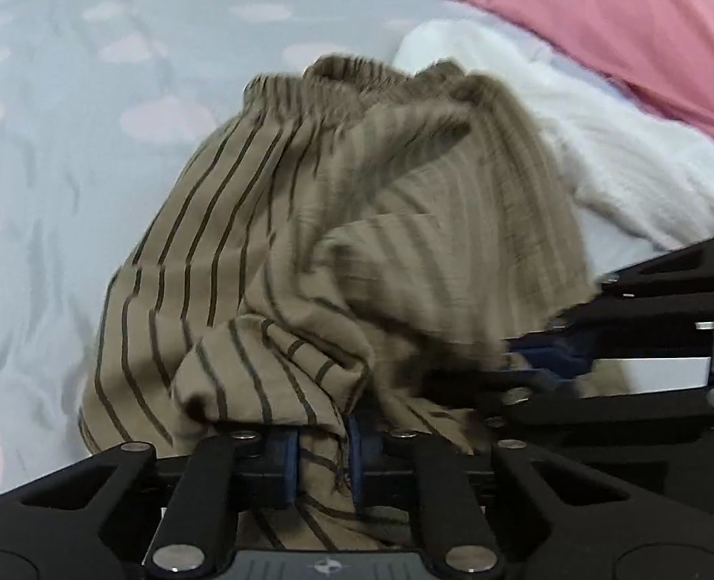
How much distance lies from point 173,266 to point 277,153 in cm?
8.3

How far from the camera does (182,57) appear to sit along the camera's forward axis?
0.398 metres

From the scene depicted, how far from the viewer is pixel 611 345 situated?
0.152 meters

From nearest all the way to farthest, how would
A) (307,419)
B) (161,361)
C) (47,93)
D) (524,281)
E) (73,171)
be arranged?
(307,419)
(161,361)
(524,281)
(73,171)
(47,93)

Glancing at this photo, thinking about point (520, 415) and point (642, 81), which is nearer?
point (520, 415)

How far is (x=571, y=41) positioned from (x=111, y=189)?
625 millimetres

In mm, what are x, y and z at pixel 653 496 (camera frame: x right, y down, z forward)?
(49, 34, 65)

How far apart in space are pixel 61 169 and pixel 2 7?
1.628 feet

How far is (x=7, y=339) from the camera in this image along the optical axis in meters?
0.191

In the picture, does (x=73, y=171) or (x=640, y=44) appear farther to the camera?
(x=640, y=44)

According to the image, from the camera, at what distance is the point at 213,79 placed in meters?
0.376

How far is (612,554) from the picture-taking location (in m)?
0.055

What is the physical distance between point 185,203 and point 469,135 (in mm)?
157

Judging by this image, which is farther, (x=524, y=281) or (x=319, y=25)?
(x=319, y=25)

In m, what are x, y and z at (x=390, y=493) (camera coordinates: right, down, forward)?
(0.007, 0.042, 0.096)

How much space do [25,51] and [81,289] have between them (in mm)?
368

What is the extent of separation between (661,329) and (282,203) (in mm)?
170

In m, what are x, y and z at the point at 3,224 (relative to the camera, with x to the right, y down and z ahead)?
(-0.210, -0.039, 0.235)

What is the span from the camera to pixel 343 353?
0.140 meters

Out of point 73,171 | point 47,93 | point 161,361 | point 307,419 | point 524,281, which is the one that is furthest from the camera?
point 47,93

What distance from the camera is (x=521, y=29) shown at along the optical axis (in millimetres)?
622

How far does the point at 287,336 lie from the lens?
0.136 m

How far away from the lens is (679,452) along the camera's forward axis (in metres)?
0.091
